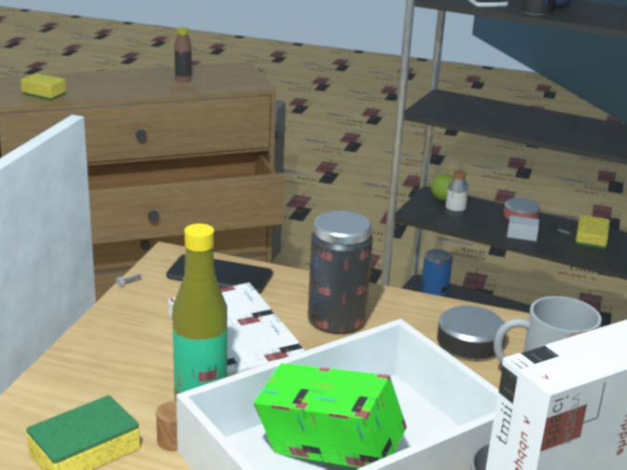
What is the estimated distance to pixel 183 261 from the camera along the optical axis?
1.413 m

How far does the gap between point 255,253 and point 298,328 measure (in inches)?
56.15

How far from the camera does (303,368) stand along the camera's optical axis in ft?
3.394

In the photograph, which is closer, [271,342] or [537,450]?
[537,450]

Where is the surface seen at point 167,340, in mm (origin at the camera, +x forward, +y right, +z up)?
(1240, -186, -135)

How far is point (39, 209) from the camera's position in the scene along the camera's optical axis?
1.369 m

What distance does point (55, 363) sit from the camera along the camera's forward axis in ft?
3.884

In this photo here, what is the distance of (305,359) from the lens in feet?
3.583

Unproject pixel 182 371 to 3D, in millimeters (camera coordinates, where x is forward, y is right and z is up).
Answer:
(1061, -143, -149)

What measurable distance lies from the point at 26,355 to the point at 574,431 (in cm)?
90.4

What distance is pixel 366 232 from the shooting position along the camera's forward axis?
4.003ft

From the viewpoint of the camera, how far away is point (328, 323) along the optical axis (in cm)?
126.2

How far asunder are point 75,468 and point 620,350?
0.557m

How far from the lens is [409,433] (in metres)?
1.092

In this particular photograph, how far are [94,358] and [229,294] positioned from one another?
202 mm

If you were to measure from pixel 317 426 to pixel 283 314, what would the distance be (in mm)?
339

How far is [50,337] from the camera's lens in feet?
4.804

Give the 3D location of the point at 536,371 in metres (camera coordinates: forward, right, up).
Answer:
(0.731, 0.165, -0.101)

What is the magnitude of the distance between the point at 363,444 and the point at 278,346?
0.253m
